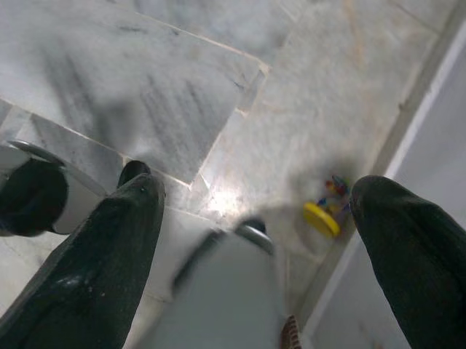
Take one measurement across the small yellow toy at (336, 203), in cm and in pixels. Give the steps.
Physical size ~ 10.5 cm
Opposite edges: (314, 227), (349, 191)
Size in pixels = sqrt((349 - 314)**2 + (227 - 191)**2) = 50 px
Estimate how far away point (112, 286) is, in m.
0.064
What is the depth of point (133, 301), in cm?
7.7
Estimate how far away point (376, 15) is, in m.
0.631
